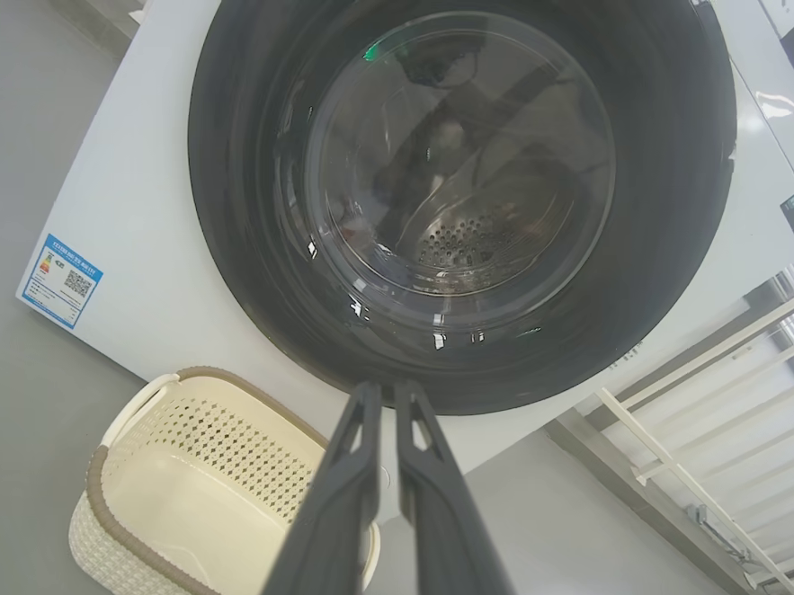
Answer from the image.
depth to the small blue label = 18.9 in
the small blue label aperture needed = 2.7 in
